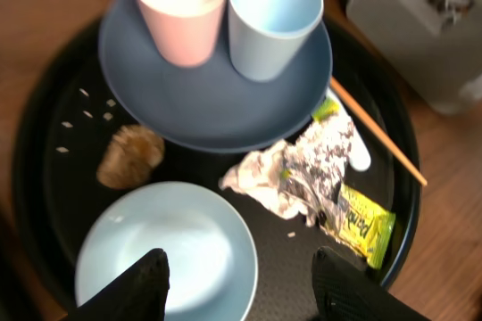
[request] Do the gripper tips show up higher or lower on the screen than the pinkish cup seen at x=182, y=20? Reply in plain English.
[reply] The gripper tips are lower in the image.
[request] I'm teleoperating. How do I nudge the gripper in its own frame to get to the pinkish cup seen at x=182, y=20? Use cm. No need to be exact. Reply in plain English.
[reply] Measured from the fingertips in the end effector's frame, the pinkish cup seen at x=182, y=20 lies 4 centimeters left, 7 centimeters up and 17 centimeters forward.
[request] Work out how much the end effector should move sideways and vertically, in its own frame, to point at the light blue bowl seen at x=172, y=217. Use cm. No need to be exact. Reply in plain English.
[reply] The alignment correction needed for the light blue bowl seen at x=172, y=217 in gripper coordinates is 5 centimeters left and 7 centimeters down.
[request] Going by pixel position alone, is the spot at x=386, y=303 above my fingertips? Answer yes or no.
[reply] No.
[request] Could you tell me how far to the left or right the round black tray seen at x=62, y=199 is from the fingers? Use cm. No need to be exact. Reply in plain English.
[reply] The sideways correction needed to align the end effector with the round black tray seen at x=62, y=199 is 15 centimeters left.
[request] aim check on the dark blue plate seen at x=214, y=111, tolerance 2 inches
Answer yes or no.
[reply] yes
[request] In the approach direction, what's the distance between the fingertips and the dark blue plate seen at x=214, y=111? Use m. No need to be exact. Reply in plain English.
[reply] Counting only the direction the gripper points, the dark blue plate seen at x=214, y=111 is ahead of the jaw tips by 0.20 meters.
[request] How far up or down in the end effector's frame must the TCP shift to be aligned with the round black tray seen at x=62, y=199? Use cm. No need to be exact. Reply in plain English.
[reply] The TCP, moving up or down in gripper coordinates to center on the round black tray seen at x=62, y=199, needs to go 6 centimeters down.
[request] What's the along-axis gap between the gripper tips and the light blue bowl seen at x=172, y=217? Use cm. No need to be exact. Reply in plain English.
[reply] The along-axis distance from the fingertips to the light blue bowl seen at x=172, y=217 works out to 12 centimeters.
